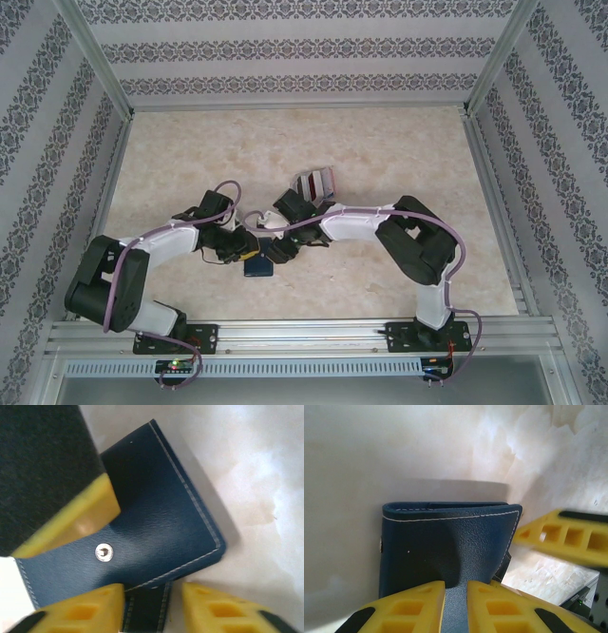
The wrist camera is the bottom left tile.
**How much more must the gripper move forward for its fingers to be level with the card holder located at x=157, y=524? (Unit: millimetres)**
About 8 millimetres along the axis.

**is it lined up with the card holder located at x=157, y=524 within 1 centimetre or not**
no

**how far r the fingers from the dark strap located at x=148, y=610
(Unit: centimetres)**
0.9 centimetres from the fingertips.

